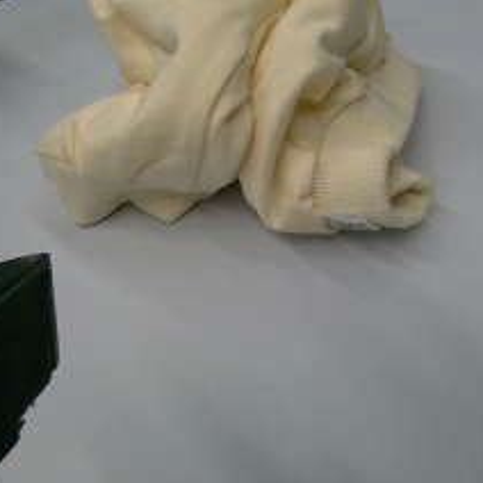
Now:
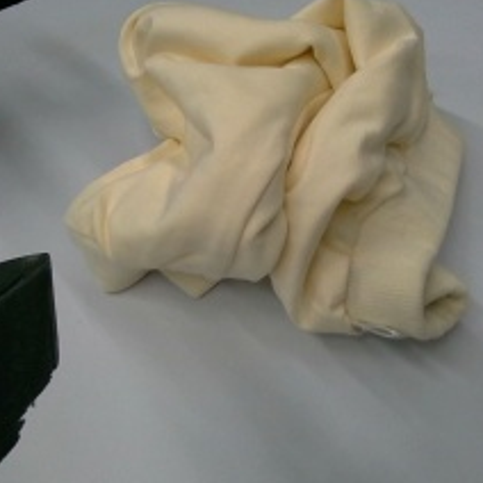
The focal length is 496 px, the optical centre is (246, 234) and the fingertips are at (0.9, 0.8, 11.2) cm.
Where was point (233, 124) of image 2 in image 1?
[196, 22]
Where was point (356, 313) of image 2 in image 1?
[325, 205]
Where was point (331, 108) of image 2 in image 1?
[290, 13]
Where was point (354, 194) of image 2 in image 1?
[316, 91]
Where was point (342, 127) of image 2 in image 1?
[301, 26]
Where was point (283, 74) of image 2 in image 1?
out of view
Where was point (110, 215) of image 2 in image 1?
[81, 133]
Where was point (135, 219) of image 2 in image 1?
[105, 128]
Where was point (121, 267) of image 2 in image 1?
[93, 187]
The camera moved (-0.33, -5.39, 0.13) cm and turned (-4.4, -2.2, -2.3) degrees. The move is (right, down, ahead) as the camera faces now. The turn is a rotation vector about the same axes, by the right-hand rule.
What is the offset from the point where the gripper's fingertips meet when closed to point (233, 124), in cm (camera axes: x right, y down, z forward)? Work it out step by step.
Same point in image 1: (196, 22)
Lens distortion: small
Without the rotation = (196, 22) rotated by (4.4, 2.2, 2.3) degrees = (223, -26)
Disparity in y = -26 - 124 = -150 px
Pixels from centre = -26 - 234 = -260 px
Depth = (focal length * move down - pixels from centre * move ahead) / disparity = (496 * (-5.39) - (-260) * 0.13) / (-150) = (-2673.44 - (-33.8)) / (-150) = -2639.64 / (-150) = 17.6 cm
Right of the camera = (x - centre x) * depth / focal length = (233 - 246) * 17.6 / 496 = -0.5 cm
Down from the camera = (y - centre y) * depth / focal length = (124 - 234) * 17.6 / 496 = -3.9 cm
From the fingertips = (right, down, depth) - fingertips = (-0.5, -3.9, 17.6) - (0.9, 0.8, 11.2) = (-1.4, -4.7, 6.4) cm
Between the fingers? no
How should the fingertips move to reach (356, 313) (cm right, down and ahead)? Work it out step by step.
Same point in image 1: (325, 205)
Lens distortion: small
Without the rotation = (325, 205) rotated by (4.4, 2.2, 2.3) degrees = (347, 170)
Disparity in y = 170 - 313 = -143 px
Pixels from centre = 170 - 234 = -64 px
Depth = (focal length * move down - pixels from centre * move ahead) / disparity = (496 * (-5.39) - (-64) * 0.13) / (-143) = (-2673.44 - (-8.32)) / (-143) = -2665.12 / (-143) = 18.6 cm
Right of the camera = (x - centre x) * depth / focal length = (356 - 246) * 18.6 / 496 = 4.1 cm
Down from the camera = (y - centre y) * depth / focal length = (313 - 234) * 18.6 / 496 = 3.0 cm
From the fingertips = (right, down, depth) - fingertips = (4.1, 3.0, 18.6) - (0.9, 0.8, 11.2) = (3.2, 2.2, 7.4) cm
Between the fingers? no
